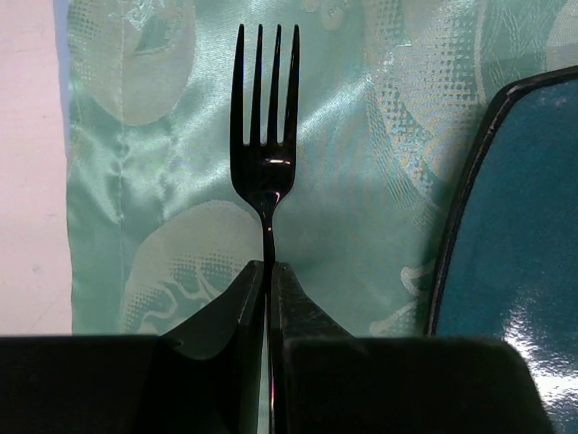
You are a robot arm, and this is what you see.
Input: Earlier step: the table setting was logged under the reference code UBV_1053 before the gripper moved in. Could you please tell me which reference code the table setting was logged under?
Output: UBV_1053
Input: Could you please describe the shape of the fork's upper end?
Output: It has four long, narrow tines that join a rounded base.
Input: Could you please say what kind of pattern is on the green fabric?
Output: Pale rounded shapes with fine dotted and curved details.
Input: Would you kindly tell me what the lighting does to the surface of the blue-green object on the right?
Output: It makes a bright, glossy reflection.
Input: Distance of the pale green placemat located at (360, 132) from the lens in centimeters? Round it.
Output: 14
